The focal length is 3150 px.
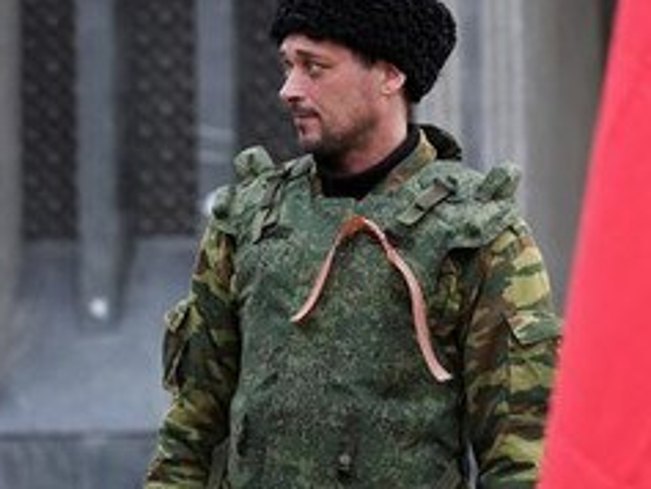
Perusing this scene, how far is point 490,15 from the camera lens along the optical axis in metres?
12.9

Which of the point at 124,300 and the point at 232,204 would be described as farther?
the point at 124,300

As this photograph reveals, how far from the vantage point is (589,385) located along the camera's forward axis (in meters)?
2.66

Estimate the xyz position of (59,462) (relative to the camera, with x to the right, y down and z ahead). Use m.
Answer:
(-1.15, 0.94, 13.62)

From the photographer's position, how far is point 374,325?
4.91m

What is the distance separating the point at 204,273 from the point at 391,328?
0.37 meters

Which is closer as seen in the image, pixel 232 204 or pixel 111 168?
pixel 232 204

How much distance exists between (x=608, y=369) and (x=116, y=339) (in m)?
11.2

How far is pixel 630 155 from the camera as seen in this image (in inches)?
105

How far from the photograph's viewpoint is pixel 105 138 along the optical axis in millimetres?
13863

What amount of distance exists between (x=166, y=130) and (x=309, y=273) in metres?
8.98

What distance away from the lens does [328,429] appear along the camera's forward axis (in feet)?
16.0

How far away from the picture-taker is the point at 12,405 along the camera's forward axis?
45.1 feet

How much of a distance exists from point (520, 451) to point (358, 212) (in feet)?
1.56

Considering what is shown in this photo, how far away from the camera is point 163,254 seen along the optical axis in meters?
13.9

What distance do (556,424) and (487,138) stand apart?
406 inches

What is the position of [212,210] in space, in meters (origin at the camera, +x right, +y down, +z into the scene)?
(-0.18, -0.06, 5.14)

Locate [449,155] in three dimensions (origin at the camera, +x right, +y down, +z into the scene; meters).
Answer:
(0.20, -0.15, 5.16)

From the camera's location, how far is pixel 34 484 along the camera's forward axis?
1367cm

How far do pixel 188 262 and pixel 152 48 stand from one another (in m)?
0.95
